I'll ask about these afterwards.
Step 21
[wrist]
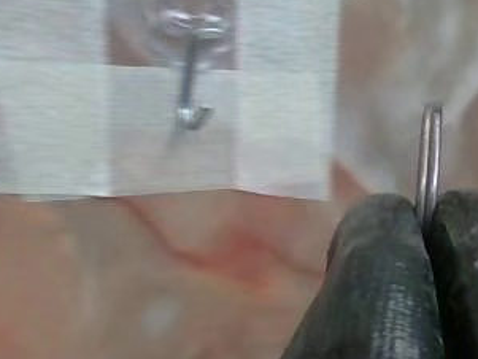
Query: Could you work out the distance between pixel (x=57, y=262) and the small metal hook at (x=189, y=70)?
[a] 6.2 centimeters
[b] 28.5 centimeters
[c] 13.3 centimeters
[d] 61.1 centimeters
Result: a
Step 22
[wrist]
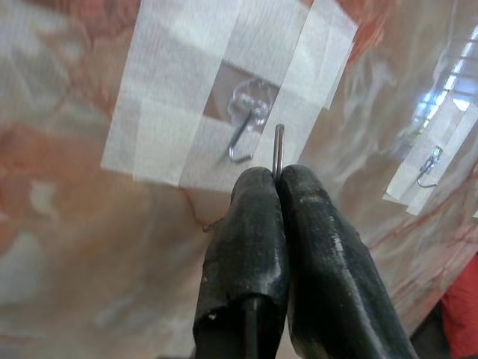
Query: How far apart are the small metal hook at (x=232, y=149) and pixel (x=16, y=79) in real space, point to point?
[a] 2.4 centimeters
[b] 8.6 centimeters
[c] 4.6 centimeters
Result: b
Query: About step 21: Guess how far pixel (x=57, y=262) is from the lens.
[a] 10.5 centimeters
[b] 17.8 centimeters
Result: b
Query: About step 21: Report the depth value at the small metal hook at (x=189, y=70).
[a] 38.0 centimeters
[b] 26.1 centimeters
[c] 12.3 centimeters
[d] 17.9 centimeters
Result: d
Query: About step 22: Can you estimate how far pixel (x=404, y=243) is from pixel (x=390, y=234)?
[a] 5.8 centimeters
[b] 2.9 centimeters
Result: a
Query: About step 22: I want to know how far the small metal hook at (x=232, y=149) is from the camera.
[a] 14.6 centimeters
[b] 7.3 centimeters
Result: a
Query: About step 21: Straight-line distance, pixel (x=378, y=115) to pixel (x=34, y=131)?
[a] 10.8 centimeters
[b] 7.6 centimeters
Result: a
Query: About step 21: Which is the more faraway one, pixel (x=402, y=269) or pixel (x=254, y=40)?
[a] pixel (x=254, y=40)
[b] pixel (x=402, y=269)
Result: a
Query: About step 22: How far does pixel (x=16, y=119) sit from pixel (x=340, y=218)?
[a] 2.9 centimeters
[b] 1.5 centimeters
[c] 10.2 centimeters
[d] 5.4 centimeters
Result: c
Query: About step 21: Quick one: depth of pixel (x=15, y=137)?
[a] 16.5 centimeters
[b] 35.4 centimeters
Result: a
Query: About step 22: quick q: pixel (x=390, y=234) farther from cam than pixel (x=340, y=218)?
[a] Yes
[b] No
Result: a
